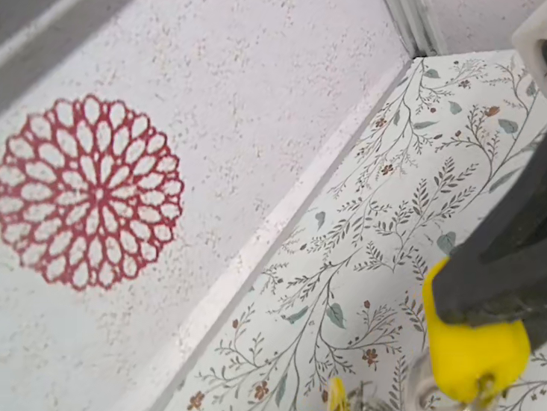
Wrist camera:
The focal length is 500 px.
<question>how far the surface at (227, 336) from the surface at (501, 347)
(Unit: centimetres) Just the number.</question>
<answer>44.4</answer>
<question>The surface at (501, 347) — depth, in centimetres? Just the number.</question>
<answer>10.0</answer>
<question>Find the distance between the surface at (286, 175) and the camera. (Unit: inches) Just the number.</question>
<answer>24.9</answer>
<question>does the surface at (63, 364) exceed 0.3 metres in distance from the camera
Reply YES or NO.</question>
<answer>YES</answer>
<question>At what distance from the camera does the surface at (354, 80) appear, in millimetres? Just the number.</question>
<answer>685</answer>
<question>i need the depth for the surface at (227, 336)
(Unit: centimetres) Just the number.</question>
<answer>52.3</answer>
